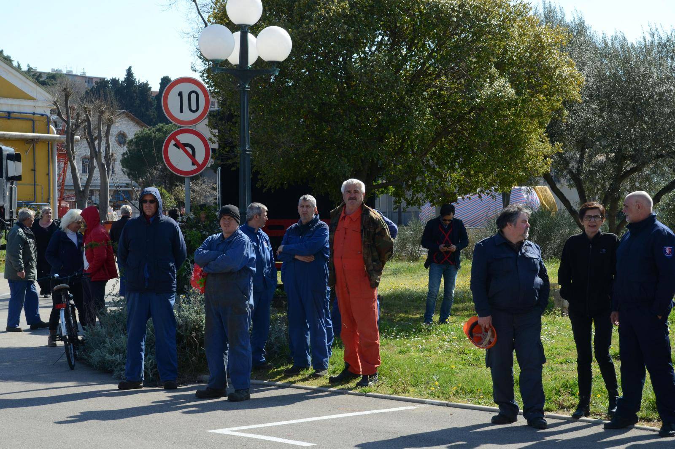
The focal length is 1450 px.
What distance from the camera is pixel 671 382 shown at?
37.6 feet

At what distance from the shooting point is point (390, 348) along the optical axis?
19032mm

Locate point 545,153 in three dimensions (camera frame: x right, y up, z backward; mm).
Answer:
(4429, 1512, -30863)

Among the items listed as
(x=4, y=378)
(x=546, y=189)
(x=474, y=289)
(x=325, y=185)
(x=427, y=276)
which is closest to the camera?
(x=474, y=289)

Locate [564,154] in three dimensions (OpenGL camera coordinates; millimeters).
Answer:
(6186, 1913, -39509)

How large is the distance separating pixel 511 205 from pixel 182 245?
4.35 meters

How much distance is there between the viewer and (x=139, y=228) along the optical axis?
1529 cm

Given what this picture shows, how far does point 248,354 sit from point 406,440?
333 cm

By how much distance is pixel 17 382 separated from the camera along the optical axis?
15.6m

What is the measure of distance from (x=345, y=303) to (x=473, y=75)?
1158 centimetres

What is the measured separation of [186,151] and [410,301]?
41.0 ft

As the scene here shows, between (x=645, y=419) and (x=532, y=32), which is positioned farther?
(x=532, y=32)

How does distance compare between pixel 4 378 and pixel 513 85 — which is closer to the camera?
pixel 4 378

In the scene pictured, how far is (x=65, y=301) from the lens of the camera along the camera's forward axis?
704 inches

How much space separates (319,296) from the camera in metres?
16.2

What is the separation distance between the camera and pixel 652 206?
1182 cm

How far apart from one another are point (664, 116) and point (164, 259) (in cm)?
2228

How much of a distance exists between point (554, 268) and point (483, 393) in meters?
28.4

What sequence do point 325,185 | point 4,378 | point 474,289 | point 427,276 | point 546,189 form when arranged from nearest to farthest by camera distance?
point 474,289
point 4,378
point 325,185
point 427,276
point 546,189

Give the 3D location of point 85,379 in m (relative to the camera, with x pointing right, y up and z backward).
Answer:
(-2.79, -1.72, -16.08)

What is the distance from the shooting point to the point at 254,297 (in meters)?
16.7

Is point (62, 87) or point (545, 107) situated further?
point (62, 87)

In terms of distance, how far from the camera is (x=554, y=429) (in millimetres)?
11831
